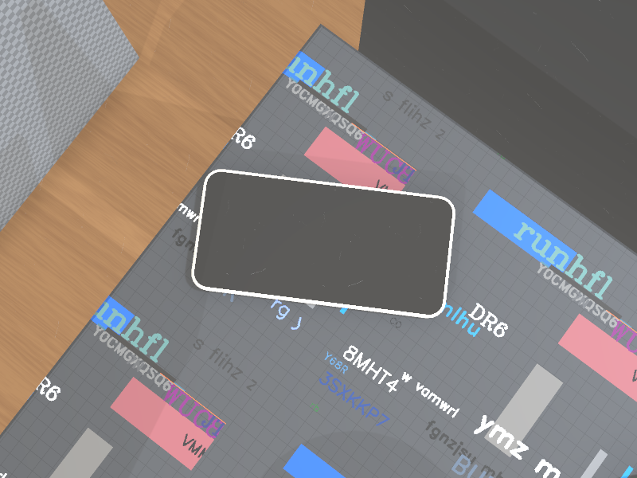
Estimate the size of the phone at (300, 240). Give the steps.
Real size ≈ 15.8 cm
Endpoints: (197, 227), (450, 259)
Size in pixels = √((450 − 197)² + (259 − 227)²) = 255 px
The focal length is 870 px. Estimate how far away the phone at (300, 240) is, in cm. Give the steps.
Depth = focal length × real size ÷ size in pixels = 870 × 15.8 ÷ 255 = 53.9 cm
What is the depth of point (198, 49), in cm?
131.7
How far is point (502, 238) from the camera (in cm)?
54.8
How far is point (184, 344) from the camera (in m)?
0.541
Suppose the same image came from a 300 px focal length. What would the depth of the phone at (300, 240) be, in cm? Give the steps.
Depth = focal length × real size ÷ size in pixels = 300 × 15.8 ÷ 255 = 18.6 cm
